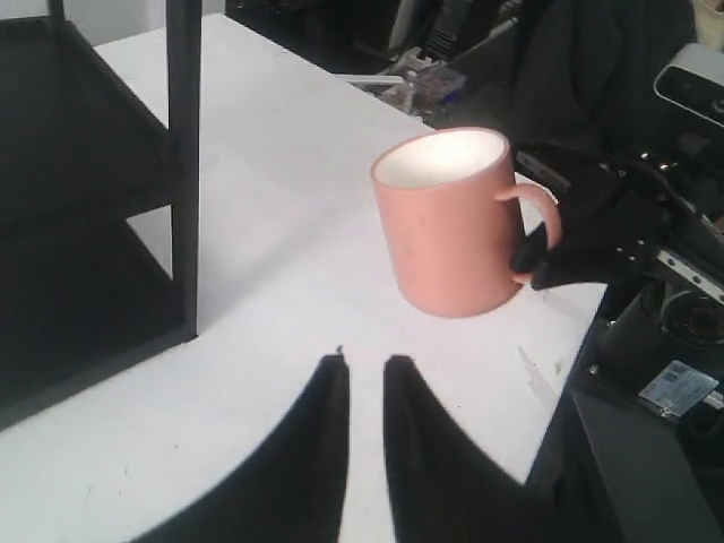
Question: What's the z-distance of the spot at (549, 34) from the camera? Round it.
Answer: 33 in

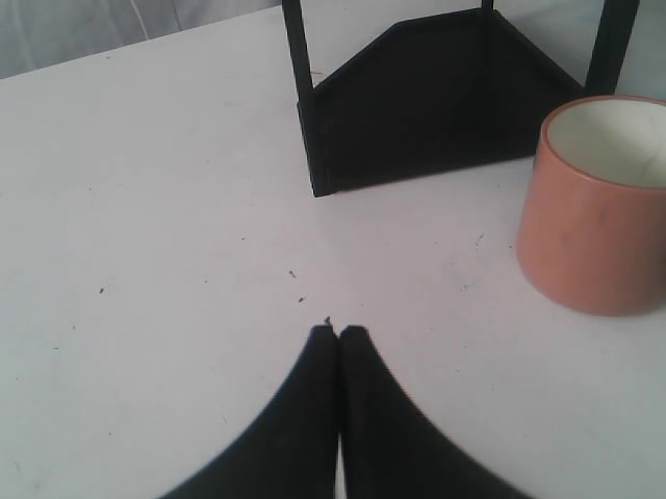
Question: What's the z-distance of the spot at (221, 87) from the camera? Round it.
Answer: 22 in

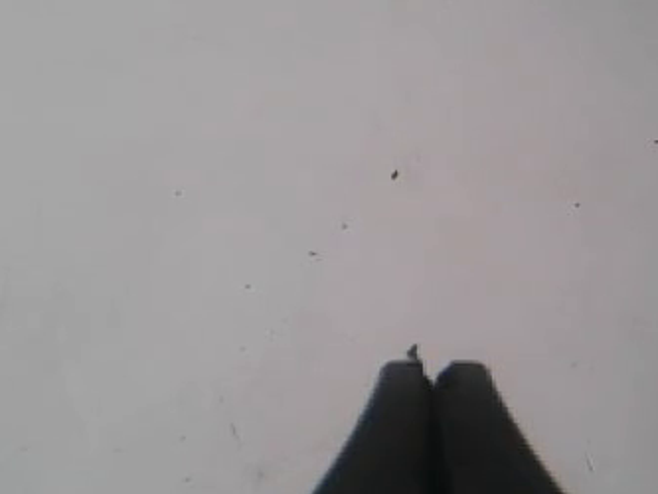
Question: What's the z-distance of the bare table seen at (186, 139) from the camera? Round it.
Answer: 16 in

